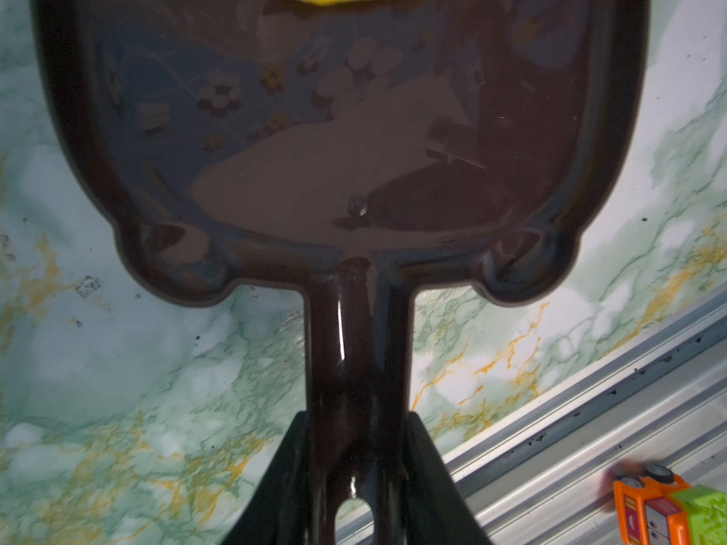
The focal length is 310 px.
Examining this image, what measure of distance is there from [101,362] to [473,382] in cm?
16.7

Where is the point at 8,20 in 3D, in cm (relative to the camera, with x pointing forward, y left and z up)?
(8.9, 11.4, 7.5)

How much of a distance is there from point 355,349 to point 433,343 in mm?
73

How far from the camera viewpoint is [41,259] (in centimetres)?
11.0

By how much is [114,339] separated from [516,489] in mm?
219

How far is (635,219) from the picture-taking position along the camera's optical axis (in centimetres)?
14.5

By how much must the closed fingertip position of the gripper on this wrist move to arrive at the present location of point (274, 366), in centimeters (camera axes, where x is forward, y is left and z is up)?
(4.1, 3.6, 0.6)

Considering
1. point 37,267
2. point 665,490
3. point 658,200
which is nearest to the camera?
point 37,267

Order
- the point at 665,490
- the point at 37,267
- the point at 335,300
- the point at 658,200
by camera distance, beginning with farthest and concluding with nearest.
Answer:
the point at 665,490 > the point at 658,200 > the point at 37,267 > the point at 335,300

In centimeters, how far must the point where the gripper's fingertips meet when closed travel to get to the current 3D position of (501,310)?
9.0

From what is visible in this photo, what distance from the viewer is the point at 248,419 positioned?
0.470 ft

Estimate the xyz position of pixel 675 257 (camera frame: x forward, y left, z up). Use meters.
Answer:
(0.155, -0.154, 0.007)

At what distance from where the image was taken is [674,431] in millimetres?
191

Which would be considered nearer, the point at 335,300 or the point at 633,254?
the point at 335,300

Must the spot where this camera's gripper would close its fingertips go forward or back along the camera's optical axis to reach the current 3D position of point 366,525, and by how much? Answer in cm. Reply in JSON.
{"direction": "back", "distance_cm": 3.8}

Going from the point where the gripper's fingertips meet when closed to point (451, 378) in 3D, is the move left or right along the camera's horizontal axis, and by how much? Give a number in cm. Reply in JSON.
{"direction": "right", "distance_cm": 4.7}

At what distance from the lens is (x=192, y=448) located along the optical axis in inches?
5.63

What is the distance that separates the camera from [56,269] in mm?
112

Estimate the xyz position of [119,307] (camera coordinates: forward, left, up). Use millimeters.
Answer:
(120, 97, -13)

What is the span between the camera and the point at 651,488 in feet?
0.597

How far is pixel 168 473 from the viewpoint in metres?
0.144

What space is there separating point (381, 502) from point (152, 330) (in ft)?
0.365

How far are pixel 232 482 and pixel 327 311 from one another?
122 mm

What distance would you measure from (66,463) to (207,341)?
0.082m

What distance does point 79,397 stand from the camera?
0.128 meters

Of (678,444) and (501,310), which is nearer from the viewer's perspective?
(501,310)

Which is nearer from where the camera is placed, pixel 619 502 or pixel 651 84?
pixel 651 84
